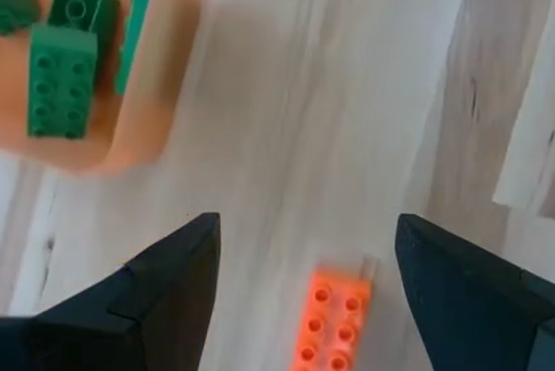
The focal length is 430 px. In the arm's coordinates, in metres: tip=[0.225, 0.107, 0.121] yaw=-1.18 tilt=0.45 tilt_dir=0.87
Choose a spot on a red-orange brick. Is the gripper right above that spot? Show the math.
Red-orange brick: pixel (329, 326)
Spot straight below the gripper: (348, 206)
Gap right in the picture ≈ -0.009 m
Gap up in the picture ≈ -0.062 m
Picture right, in the arm's axes = (cos(yaw), sin(yaw)) = (cos(-1.18), sin(-1.18)) = (0.381, -0.925)
Picture up, in the arm's axes = (-sin(yaw), cos(yaw)) = (0.925, 0.381)
Move = gap right × picture right + gap up × picture up = -0.009 × (0.381, -0.925) + (-0.062) × (0.925, 0.381) = (-0.061, -0.015) m
Goal = tip + move = (0.225, 0.107) + (-0.061, -0.015) = (0.164, 0.092) m
Length of the move = √((-0.061)² + (-0.015)²) = 0.063 m
Lined up (within 0.02 m)? 0.063 ≥ 0.02, so no
